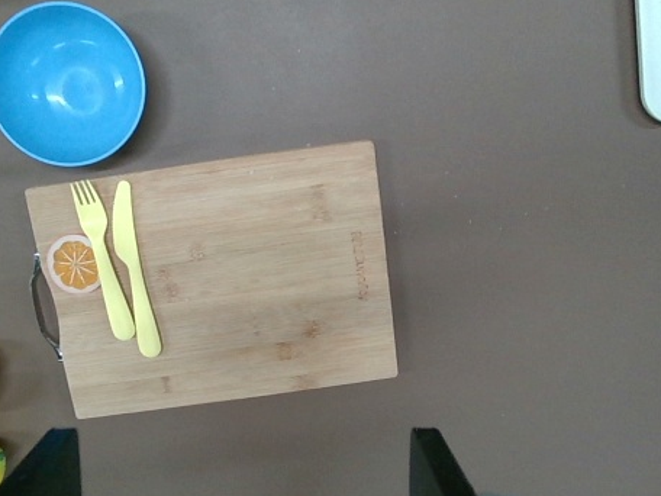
is the orange at (71, 264) less than 0.08 meters across
True or false?
Answer:
true
Which side of the image would the orange at (71, 264) move toward on its way to the cutting board at (263, 247), the left or the right?
Answer:
right
